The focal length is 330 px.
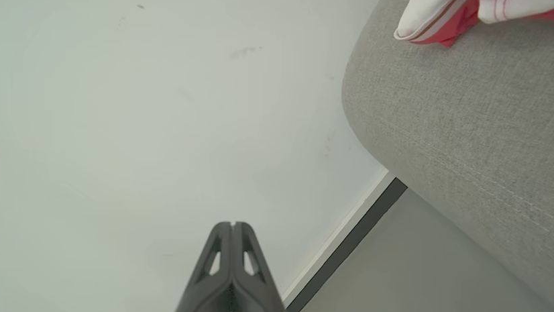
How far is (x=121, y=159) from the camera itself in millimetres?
570

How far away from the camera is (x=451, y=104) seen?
26.2 cm

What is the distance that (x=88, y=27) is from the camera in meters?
0.492

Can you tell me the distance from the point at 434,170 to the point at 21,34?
580 mm

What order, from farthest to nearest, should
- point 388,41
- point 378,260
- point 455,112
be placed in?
point 378,260, point 388,41, point 455,112

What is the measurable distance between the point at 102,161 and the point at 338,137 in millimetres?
443

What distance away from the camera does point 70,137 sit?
53.7 centimetres

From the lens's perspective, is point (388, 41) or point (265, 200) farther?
point (265, 200)

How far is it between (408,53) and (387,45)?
0.140 feet

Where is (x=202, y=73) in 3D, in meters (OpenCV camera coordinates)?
(-0.124, -0.135, 0.554)

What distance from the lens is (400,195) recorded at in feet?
2.385

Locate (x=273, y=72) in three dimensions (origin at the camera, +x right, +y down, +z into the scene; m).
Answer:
(-0.009, -0.138, 0.580)

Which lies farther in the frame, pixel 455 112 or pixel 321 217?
pixel 321 217

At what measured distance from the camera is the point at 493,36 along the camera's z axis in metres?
0.243

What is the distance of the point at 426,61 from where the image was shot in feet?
0.979

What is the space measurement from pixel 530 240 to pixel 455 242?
41.6 cm

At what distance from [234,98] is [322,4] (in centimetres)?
19.8

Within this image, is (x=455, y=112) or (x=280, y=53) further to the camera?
(x=280, y=53)

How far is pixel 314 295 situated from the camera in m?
0.792

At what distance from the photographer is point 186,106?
566mm

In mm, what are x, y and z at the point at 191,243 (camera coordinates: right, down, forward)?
(-184, 187, 664)

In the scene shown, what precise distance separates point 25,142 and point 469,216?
642mm

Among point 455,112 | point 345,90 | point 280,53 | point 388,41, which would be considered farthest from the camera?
point 280,53
